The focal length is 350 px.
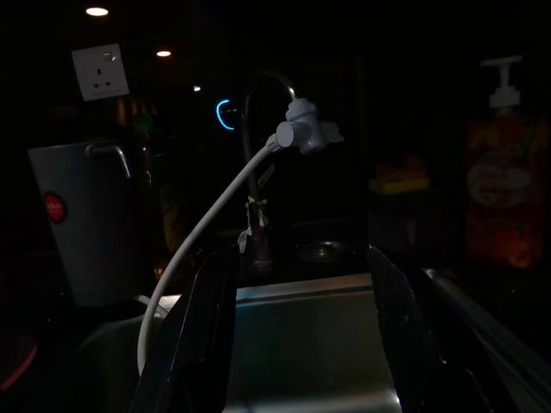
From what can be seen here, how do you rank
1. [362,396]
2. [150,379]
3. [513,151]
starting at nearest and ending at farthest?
1. [150,379]
2. [513,151]
3. [362,396]

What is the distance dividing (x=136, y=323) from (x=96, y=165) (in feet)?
0.80

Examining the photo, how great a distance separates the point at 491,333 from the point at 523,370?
2.29 inches

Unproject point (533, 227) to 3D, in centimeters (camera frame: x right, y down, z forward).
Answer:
(33.5, 3.4, 44.4)

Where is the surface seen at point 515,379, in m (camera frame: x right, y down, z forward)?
(0.236, 0.175, 0.337)

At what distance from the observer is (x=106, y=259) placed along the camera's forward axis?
506 millimetres

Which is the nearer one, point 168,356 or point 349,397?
point 168,356

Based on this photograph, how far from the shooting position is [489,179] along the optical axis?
0.46m

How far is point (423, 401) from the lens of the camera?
6.9 cm

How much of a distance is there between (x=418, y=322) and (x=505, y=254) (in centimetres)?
48.6

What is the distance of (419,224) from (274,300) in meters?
0.26

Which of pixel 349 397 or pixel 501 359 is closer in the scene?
pixel 501 359

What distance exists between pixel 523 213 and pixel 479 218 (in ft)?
0.18

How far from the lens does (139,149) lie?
1.806ft

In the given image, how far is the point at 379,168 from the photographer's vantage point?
1.907 ft

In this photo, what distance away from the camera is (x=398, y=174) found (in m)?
0.55

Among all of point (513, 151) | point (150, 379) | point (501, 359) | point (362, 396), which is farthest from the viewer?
point (362, 396)

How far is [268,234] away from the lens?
56.0 cm

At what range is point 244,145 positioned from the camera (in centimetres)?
55.2

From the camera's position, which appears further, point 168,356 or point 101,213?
point 101,213

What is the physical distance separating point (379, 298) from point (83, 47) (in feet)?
2.16

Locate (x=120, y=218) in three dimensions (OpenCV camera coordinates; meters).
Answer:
(-0.228, 0.026, 0.514)

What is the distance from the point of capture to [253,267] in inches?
23.48
